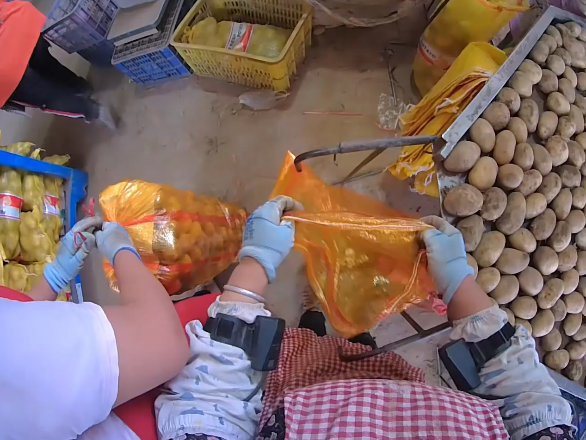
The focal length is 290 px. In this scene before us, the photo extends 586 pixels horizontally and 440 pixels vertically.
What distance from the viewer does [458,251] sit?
32.2cm

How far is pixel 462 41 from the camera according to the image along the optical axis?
2.195ft

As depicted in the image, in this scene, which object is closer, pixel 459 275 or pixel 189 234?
pixel 459 275

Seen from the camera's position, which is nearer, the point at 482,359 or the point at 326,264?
the point at 482,359

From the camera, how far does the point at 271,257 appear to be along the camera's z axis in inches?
14.62

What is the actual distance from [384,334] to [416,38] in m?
1.41

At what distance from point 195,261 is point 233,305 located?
1.287 feet

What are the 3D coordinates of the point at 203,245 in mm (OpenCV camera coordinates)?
(-238, 66, 728)

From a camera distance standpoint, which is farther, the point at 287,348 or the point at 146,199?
the point at 287,348

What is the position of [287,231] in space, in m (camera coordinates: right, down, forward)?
(-0.007, 0.016, 0.390)

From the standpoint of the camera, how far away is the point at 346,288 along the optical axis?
18.27 inches

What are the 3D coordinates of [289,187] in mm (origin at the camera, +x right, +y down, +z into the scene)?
(-7, -60, 522)

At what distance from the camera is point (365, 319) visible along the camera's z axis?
1.394 feet

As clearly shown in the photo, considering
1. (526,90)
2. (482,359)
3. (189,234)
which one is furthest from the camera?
(189,234)

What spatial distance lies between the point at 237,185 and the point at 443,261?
95.7cm

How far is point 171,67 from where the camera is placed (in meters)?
1.09

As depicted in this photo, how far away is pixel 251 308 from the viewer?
1.129ft

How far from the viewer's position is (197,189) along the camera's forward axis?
1170 millimetres

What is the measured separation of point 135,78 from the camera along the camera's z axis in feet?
3.77

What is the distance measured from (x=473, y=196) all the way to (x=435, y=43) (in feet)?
2.33

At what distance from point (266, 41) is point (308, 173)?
0.85m

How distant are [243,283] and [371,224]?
0.622 ft

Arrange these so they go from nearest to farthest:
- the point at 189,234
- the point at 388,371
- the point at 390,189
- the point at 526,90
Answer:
the point at 526,90
the point at 388,371
the point at 189,234
the point at 390,189
